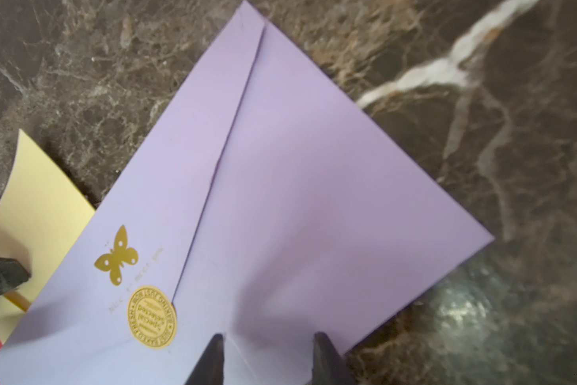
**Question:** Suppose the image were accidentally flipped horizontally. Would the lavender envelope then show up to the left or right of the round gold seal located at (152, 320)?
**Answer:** Left.

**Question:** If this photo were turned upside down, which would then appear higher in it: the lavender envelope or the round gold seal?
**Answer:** The round gold seal.

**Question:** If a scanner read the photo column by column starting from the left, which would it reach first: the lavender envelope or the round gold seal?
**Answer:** The round gold seal.

